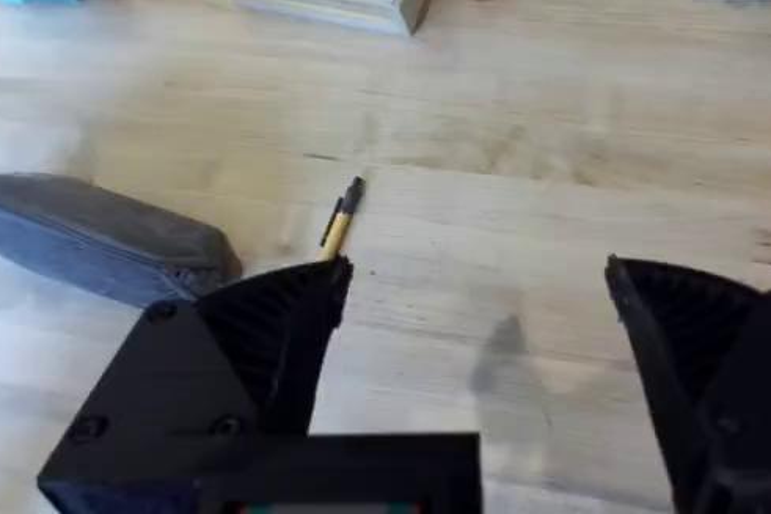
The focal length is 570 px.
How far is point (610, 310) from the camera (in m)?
0.429
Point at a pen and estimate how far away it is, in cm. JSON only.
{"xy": [341, 219], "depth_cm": 47.3}
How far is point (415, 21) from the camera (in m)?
0.521
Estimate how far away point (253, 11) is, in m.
0.555
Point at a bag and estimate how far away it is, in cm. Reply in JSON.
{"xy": [91, 239], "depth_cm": 41.4}
